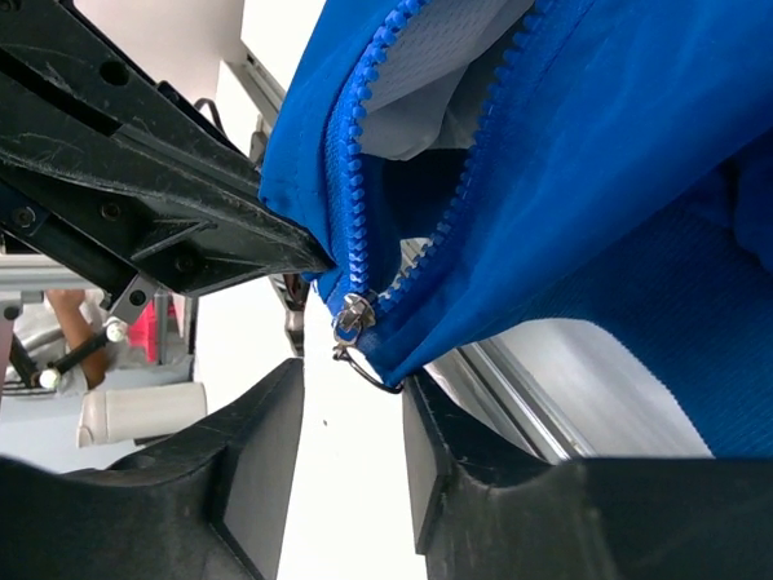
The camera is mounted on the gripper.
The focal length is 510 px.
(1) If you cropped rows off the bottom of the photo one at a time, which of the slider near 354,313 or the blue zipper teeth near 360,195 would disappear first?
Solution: The slider
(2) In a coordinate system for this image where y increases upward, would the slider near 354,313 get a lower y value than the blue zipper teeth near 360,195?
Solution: Yes
